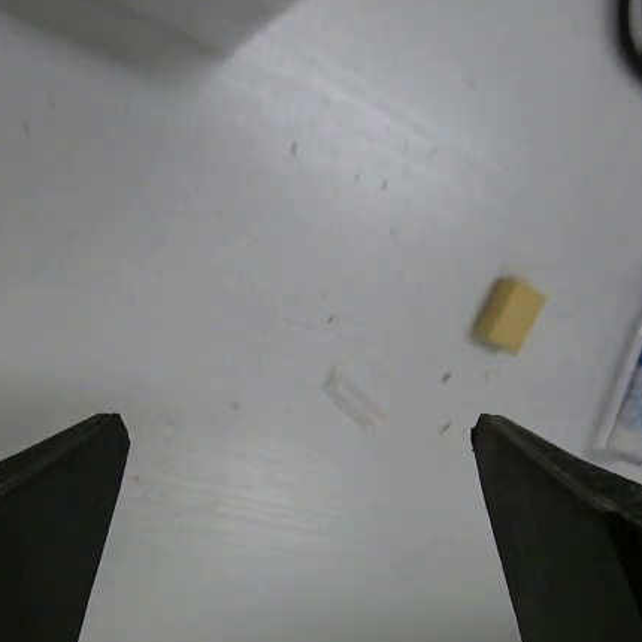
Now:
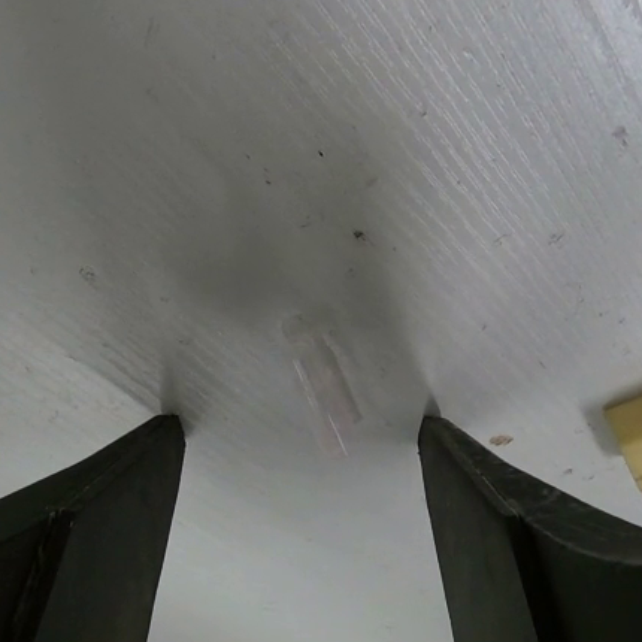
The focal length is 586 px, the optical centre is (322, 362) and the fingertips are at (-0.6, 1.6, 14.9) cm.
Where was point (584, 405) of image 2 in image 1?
[464, 335]
